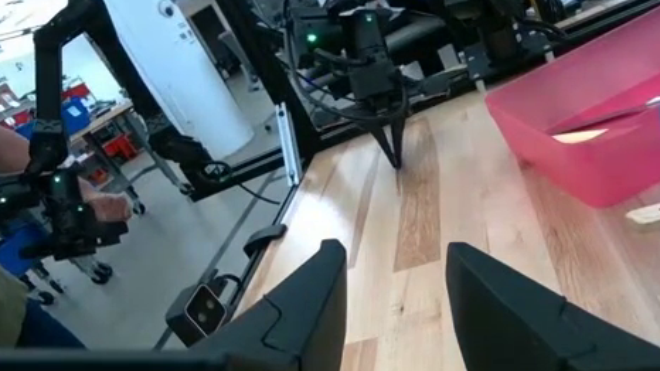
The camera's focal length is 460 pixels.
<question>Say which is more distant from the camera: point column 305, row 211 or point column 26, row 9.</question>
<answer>Point column 26, row 9 is the farther one.</answer>
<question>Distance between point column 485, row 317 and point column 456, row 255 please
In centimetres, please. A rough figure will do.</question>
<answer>My estimate is 2 centimetres.</answer>
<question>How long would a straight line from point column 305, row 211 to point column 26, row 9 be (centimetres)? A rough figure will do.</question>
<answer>I'd say 519 centimetres.</answer>
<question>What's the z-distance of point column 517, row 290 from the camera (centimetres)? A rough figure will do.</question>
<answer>8 centimetres.</answer>
